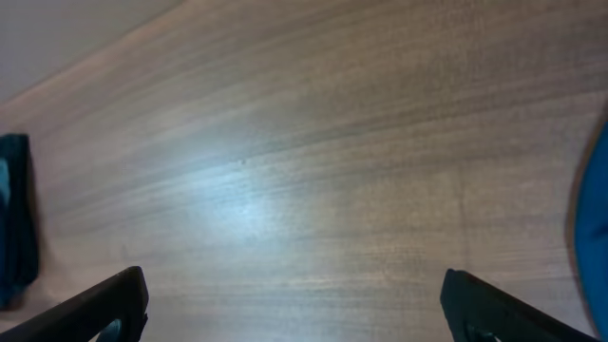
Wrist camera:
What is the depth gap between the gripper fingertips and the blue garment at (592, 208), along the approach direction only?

12.7 centimeters

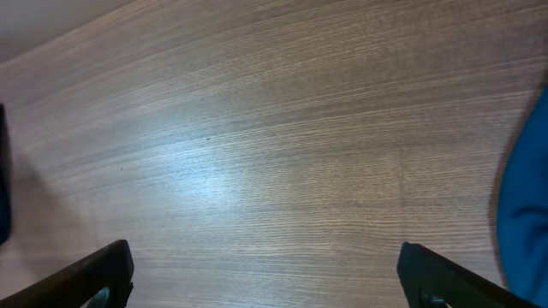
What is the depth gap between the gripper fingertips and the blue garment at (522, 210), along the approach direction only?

12.1 centimeters

